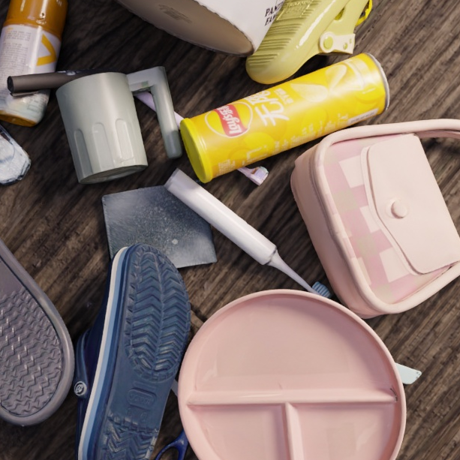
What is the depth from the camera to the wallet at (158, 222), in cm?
77.6
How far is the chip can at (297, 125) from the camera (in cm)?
73.1
